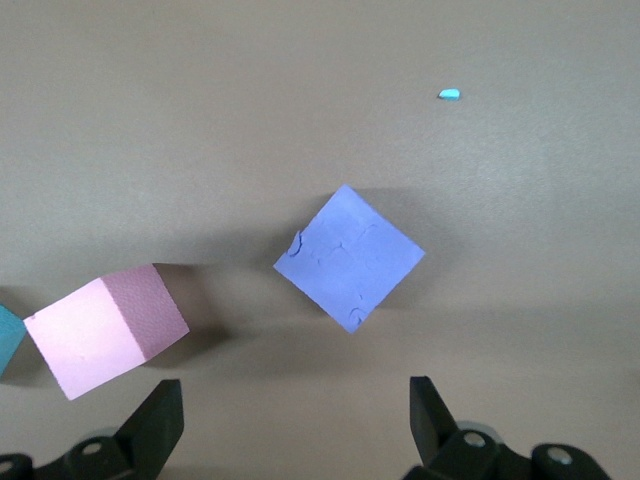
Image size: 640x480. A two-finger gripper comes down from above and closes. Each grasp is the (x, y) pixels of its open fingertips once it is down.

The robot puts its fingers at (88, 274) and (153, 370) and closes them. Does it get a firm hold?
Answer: Yes

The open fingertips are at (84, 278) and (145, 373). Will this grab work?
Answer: Yes

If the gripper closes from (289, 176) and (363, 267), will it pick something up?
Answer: No

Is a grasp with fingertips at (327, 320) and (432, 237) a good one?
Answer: Yes

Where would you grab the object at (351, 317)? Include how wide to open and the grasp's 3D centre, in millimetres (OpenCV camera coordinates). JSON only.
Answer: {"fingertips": [[299, 210], [399, 296]], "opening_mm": 82, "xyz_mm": [17, 7, 243]}

